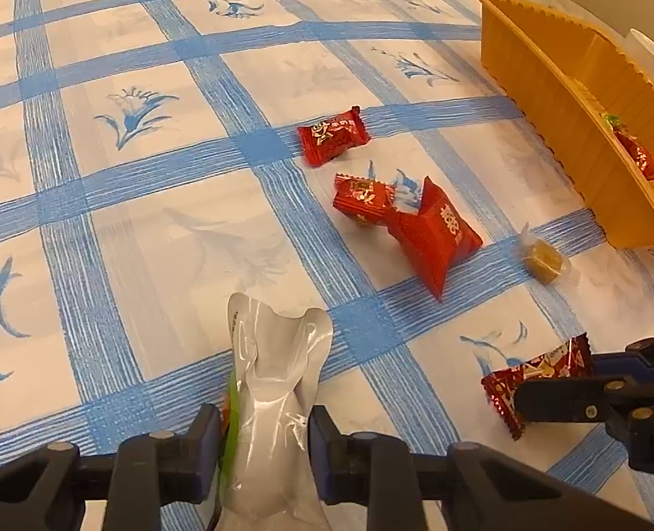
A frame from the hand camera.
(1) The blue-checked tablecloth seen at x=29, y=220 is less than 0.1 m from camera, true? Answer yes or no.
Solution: no
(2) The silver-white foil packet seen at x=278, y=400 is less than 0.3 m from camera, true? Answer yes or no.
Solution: yes
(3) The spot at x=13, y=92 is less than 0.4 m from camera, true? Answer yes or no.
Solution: yes
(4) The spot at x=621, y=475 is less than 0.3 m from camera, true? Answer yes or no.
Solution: yes
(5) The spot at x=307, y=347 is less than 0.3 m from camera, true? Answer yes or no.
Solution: yes
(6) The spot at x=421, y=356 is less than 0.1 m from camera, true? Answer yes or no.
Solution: no
